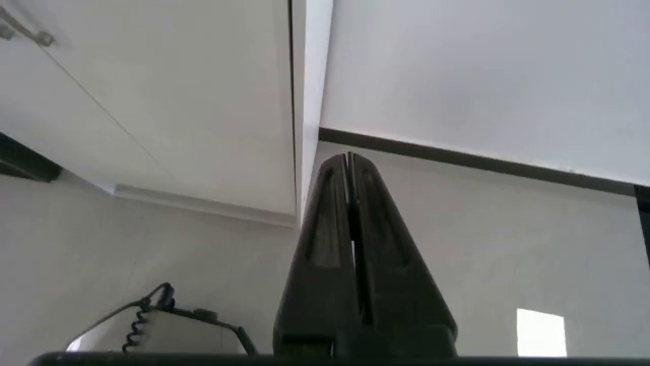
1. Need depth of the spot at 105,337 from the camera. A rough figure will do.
About 88 cm.
